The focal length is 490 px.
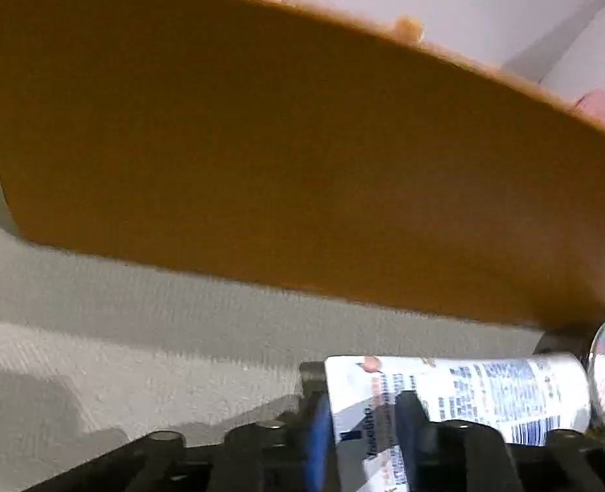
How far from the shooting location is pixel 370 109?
117 mm

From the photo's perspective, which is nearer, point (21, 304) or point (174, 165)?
point (174, 165)

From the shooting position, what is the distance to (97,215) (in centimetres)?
16.2

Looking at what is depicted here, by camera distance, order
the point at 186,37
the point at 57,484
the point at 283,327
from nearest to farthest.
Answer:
1. the point at 57,484
2. the point at 186,37
3. the point at 283,327

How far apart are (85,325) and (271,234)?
3.11 inches

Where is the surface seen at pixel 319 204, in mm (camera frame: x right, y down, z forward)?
(5, -13, 152)

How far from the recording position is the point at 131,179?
14.5cm

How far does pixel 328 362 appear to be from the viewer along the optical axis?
0.519 feet

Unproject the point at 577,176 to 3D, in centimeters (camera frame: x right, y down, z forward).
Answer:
(8.1, -2.2, 12.9)

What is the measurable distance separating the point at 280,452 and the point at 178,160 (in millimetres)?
86

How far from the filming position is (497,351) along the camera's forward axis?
0.712 ft

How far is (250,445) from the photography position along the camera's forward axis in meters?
0.090

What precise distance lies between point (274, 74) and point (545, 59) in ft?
0.997

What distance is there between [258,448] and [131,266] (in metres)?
0.120

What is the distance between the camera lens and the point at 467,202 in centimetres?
14.5

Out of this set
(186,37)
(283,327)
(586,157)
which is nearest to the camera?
(186,37)

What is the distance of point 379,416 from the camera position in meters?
0.150

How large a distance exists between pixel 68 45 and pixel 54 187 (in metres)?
0.061

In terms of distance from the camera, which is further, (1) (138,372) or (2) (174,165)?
(1) (138,372)

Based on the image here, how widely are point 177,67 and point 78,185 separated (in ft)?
0.204

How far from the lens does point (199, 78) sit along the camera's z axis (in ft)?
0.366

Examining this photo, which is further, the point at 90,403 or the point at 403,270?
the point at 403,270

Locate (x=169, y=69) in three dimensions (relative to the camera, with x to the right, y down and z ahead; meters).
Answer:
(-0.032, -0.042, 0.109)
